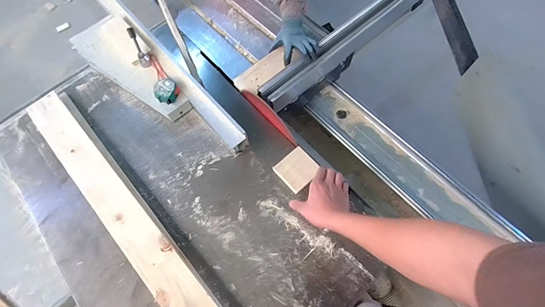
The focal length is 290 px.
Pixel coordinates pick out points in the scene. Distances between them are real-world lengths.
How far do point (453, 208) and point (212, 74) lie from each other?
79.9 cm

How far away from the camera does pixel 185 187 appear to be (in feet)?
2.470

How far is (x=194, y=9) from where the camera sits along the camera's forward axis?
0.997m

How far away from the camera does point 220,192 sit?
2.441 ft

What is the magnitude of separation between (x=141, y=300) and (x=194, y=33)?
0.798 metres

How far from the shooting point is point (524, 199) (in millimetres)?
1165

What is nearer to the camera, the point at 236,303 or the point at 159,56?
the point at 236,303

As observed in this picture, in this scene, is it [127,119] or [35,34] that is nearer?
[127,119]

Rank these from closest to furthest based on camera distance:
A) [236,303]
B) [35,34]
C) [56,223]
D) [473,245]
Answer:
1. [473,245]
2. [236,303]
3. [56,223]
4. [35,34]

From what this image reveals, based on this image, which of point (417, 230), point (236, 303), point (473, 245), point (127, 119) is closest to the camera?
point (473, 245)

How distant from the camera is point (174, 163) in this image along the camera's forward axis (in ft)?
2.558

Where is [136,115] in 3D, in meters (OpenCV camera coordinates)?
(-0.398, -0.111, 0.838)

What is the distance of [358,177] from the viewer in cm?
91.1

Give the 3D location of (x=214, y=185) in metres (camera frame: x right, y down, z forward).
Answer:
(-0.153, 0.084, 0.751)

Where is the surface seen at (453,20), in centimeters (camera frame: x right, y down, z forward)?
(97.2, -71.4, 154.3)

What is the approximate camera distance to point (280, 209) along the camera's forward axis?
2.357 ft

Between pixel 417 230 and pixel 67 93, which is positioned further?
pixel 67 93

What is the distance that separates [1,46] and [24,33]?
0.486ft

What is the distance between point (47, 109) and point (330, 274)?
866 millimetres

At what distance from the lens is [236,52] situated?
3.036 ft

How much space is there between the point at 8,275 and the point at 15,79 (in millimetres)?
1588

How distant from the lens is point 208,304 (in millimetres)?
602

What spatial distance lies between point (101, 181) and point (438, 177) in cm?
91.4
